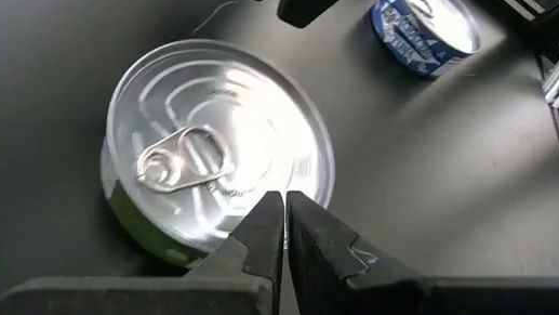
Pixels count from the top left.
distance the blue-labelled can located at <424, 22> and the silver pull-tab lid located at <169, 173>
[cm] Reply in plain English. distance from the blue-labelled can located at <424, 22> to the silver pull-tab lid located at <169, 173> is roughly 22.4 cm
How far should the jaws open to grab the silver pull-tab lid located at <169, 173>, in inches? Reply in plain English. The real-world width of the silver pull-tab lid located at <169, 173> is close to 0.7 in.
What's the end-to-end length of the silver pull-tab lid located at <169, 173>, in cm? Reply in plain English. The actual length of the silver pull-tab lid located at <169, 173> is close to 3.1 cm.
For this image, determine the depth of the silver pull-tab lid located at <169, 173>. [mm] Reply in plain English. The distance between the lens and the silver pull-tab lid located at <169, 173> is 108 mm.
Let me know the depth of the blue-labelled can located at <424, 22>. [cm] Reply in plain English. The blue-labelled can located at <424, 22> appears at a camera distance of 24.6 cm.
